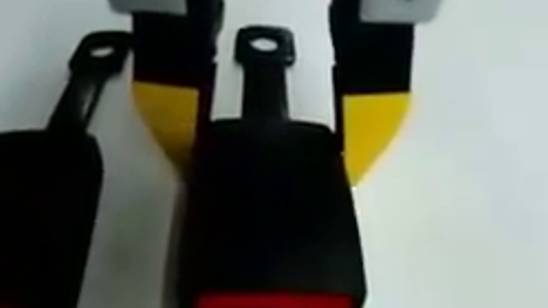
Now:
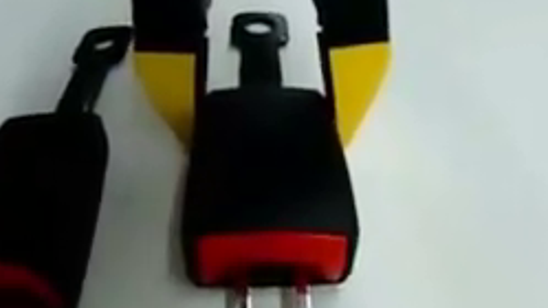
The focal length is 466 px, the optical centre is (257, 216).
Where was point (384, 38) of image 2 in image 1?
[404, 88]
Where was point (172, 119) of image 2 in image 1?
[170, 147]
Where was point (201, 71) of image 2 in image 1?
[205, 103]
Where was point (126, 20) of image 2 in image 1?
[126, 30]
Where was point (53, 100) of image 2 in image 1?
[47, 111]
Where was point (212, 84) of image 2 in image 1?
[216, 113]
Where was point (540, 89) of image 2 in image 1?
out of view
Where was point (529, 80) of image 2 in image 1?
[540, 113]
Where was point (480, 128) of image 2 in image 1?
[489, 165]
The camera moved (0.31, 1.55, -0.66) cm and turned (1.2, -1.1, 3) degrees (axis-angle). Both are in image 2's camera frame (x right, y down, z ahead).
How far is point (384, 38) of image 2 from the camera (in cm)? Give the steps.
Same point in image 1: (404, 88)
Lens distortion: too large to triangulate
Estimated depth ≈ 13.5 cm
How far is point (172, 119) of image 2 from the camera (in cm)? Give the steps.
Same point in image 1: (170, 147)
Lens distortion: small
Corrected for the turn = (170, 147) rotated by (-1.2, 1.1, -3) degrees = (176, 162)
Shift in y = 162 − 119 = 43 px
Pixels from centre = 162 − 216 = -54 px
Depth = (focal length × move down − pixels from centre × move ahead) ÷ shift = (466 × 1.55 − (-54) × (-0.66)) ÷ 43 = (722.3 − 35.64) ÷ 43 = 686.66 ÷ 43 = 16.0 cm
